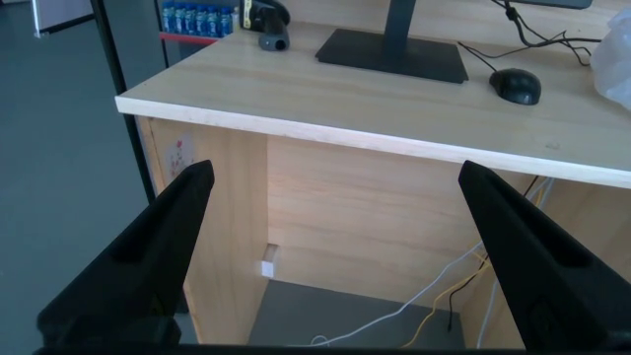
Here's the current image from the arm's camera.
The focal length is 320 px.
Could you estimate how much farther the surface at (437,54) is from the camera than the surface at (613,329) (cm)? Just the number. 45.8
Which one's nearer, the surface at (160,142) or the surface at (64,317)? surface at (64,317)
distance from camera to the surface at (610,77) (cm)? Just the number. 42.9
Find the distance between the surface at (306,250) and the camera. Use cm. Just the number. 110.7
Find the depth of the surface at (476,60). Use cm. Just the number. 55.6
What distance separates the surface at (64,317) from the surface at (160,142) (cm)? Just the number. 37.6
